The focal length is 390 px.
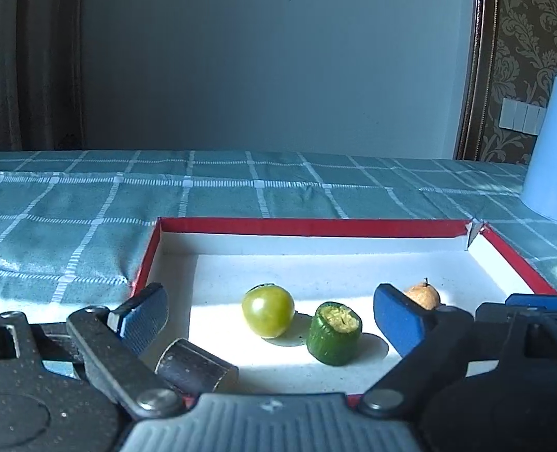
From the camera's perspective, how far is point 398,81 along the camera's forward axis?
1.041 metres

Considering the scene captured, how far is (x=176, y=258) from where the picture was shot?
0.323 metres

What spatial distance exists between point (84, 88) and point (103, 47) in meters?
0.160

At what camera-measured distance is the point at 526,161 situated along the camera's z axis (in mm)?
1014

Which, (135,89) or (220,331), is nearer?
(220,331)

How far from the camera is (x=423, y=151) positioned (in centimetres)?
112.4

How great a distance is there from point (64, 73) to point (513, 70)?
1.389 m

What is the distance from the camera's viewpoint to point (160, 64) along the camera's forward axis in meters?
1.080

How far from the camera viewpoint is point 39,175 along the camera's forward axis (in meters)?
0.440

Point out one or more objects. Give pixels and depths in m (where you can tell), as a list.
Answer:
- red tray (308, 227): 0.344 m
- brown longan-like fruit (423, 295)
- cut green stub (334, 333): 0.224 m
- green tomato (267, 311): 0.238 m

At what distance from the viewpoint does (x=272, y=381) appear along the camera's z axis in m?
0.217

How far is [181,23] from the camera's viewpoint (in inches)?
40.24

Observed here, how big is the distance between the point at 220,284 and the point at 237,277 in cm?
1.7

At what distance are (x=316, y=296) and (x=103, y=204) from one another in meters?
0.262

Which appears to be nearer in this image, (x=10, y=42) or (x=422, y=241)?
(x=422, y=241)

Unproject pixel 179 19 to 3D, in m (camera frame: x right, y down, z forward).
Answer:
(-0.297, -0.617, 1.017)

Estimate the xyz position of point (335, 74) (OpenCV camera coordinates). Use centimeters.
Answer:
(16.7, -44.0, 105.7)

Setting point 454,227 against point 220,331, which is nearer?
point 220,331
